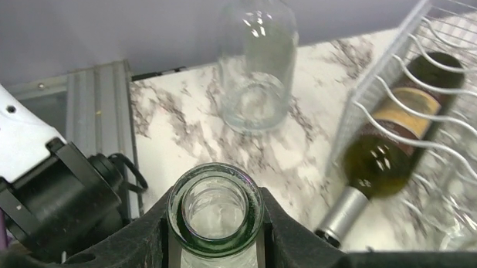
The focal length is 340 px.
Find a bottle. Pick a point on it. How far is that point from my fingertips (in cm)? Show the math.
Where the fingertips would meet: pixel (222, 194), depth ≈ 14.9 cm
Bottle: pixel (258, 34), depth ≈ 34.6 cm
Forward = object depth - fingertip depth = 34.6 - 14.9 = 19.7 cm
Right of the fingertips ≈ 3.0 cm
Down from the fingertips ≈ -14.0 cm
Total distance = √(forward² + right² + down²) = √(19.7² + 3.0² + (-14.0)²) = 24.4 cm
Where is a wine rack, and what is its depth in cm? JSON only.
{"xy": [467, 192], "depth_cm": 38.3}
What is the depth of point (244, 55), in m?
0.36
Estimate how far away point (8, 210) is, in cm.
23.3
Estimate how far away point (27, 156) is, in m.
0.24
